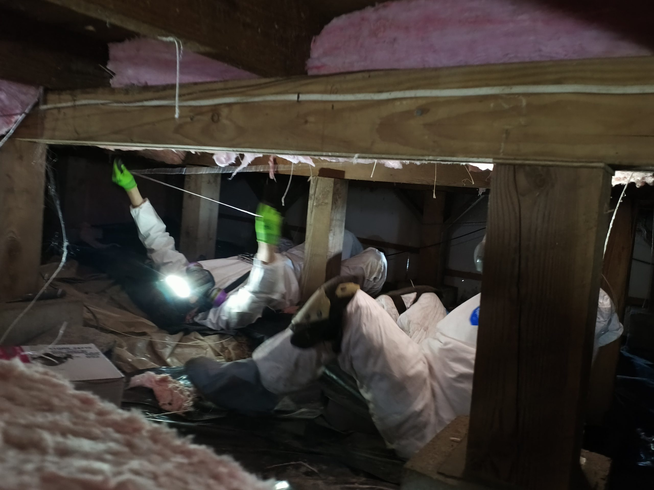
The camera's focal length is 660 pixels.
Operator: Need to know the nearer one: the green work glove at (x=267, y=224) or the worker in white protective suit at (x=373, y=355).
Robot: worker in white protective suit
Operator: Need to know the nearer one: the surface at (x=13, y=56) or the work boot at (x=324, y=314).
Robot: surface at (x=13, y=56)
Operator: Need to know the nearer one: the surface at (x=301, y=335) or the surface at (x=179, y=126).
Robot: surface at (x=179, y=126)
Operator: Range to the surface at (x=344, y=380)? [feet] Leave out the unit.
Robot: 7.4
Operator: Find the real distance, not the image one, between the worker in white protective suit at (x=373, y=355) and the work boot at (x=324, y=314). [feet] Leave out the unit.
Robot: 0.7
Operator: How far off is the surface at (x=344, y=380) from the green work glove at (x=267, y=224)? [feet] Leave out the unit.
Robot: 2.8
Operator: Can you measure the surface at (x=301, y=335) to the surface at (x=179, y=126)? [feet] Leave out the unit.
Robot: 3.2
